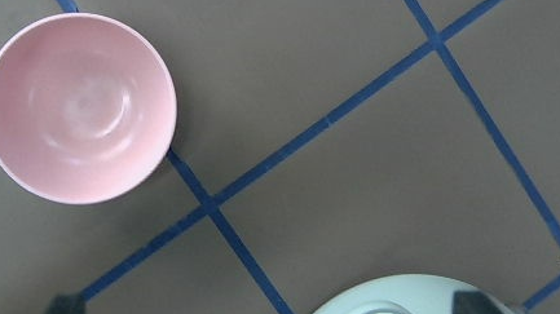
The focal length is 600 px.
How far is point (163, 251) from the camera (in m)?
0.487
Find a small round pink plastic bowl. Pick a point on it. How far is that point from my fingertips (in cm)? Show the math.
Where the fingertips would meet: pixel (264, 307), depth ≈ 16.0 cm
Small round pink plastic bowl: pixel (78, 93), depth ≈ 47.0 cm
Ahead = object depth − fingertip depth = 47.0 − 16.0 = 31.0 cm
Right of the fingertips ≈ -12.4 cm
Down from the fingertips ≈ -5.5 cm
Distance = √(ahead² + right² + down²) = √(31.0² + (-12.4)² + (-5.5)²) = 33.8 cm
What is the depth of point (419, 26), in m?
0.508
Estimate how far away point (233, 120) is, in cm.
49.2
